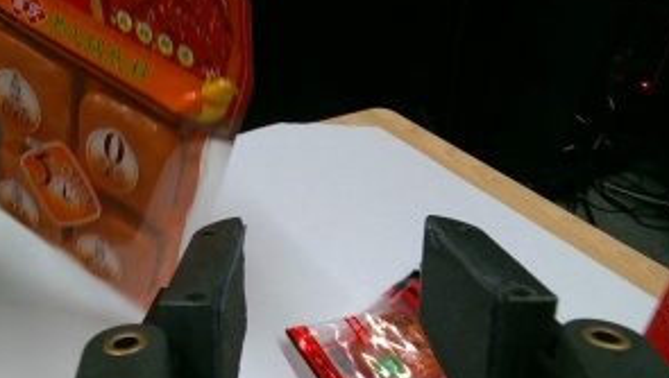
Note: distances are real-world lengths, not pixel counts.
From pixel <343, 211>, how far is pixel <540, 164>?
1.36 m

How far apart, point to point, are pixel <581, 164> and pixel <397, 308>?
1.62 m

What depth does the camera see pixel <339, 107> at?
1.60 m

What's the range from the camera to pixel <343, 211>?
0.48 m

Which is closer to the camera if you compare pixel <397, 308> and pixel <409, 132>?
pixel <397, 308>

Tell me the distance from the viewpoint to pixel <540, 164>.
1.67 m

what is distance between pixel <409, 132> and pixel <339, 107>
0.94 m

